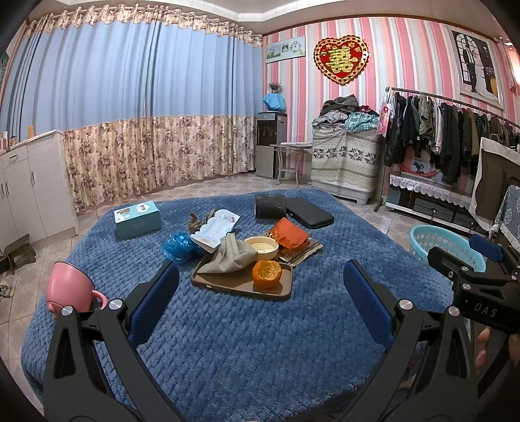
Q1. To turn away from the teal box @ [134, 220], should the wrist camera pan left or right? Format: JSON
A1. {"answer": "right"}

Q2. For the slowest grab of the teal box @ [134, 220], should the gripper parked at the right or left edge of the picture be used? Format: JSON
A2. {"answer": "right"}

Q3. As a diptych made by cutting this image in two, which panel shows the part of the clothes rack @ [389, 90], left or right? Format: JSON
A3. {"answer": "right"}

